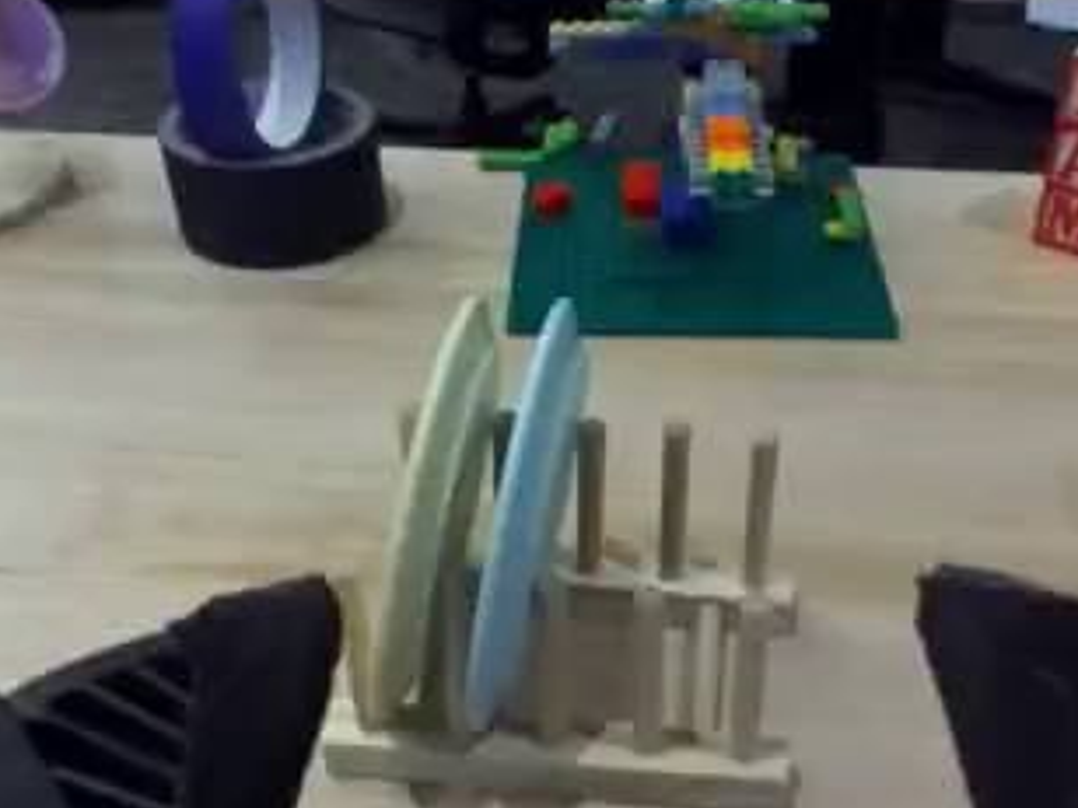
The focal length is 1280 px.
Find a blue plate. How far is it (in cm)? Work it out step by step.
Pixel: (554, 393)
Endpoints: (483, 728), (570, 307)
Apparent size = √((570 - 483)² + (728 - 307)²) = 430 px
True size ≈ 10.6 cm
Distance = focal length · true size / apparent size = 1280 · 10.6 / 430 = 31.6 cm
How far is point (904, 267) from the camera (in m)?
0.566
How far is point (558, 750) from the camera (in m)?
0.341
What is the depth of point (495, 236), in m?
0.580
